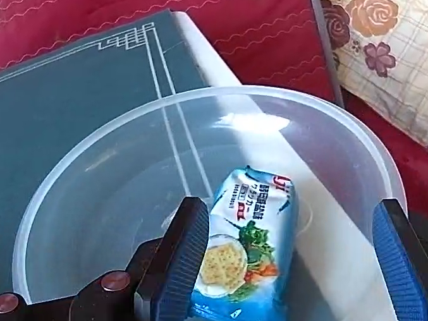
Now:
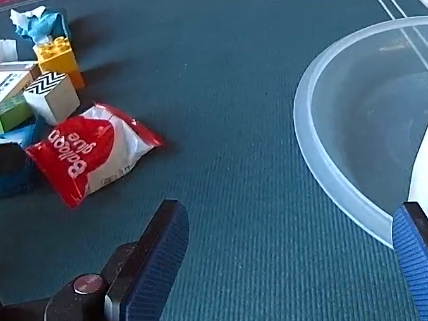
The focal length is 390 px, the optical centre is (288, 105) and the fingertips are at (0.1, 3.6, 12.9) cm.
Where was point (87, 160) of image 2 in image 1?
out of view
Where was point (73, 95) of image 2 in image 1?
out of view
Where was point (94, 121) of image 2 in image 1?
out of view
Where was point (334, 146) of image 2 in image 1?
[51, 271]
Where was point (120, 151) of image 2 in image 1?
out of view
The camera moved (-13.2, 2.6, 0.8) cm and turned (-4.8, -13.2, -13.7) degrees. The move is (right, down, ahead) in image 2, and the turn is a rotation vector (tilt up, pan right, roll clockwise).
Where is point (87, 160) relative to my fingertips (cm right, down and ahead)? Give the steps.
Same point in image 1: out of view, so can't triangulate
Estimated depth ~ 20.0 cm
Right of the camera ~ -11.4 cm
Down from the camera ~ 3.2 cm
Offset = (right, down, depth) - fingertips = (-11.4, 3.2, 20.0) - (0.1, 3.6, 12.9) = (-11.5, -0.4, 7.1) cm
Would the fingertips close on that exact spot? no
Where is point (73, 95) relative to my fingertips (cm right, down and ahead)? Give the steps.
Same point in image 1: out of view, so can't triangulate
Estimated depth ~ 27.3 cm
Right of the camera ~ -16.9 cm
Down from the camera ~ -0.8 cm
Offset = (right, down, depth) - fingertips = (-16.9, -0.8, 27.3) - (0.1, 3.6, 12.9) = (-17.0, -4.4, 14.4) cm
Would the fingertips close on that exact spot? no
